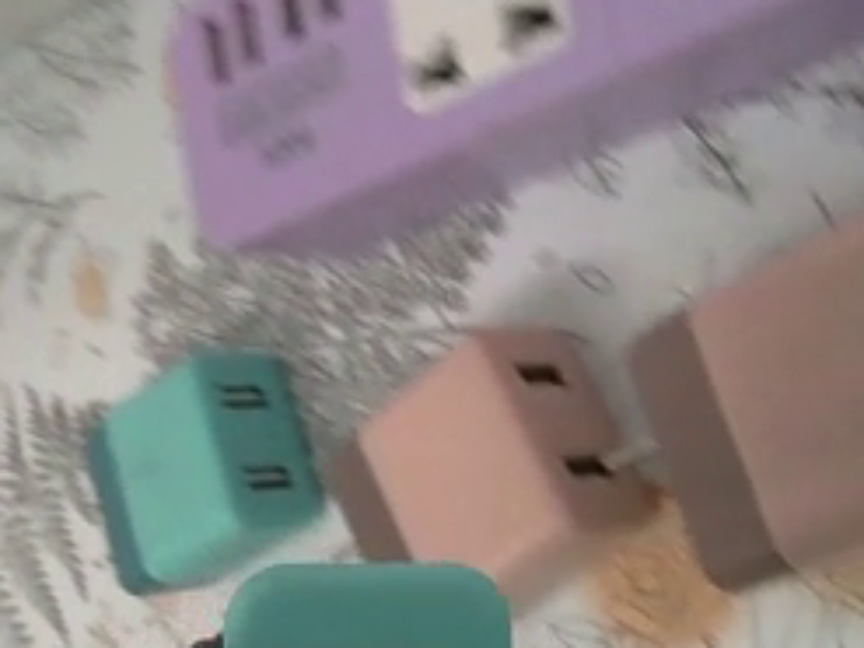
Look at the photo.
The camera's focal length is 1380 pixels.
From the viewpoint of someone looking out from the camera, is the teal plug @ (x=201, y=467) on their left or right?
left
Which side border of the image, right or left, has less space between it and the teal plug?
left
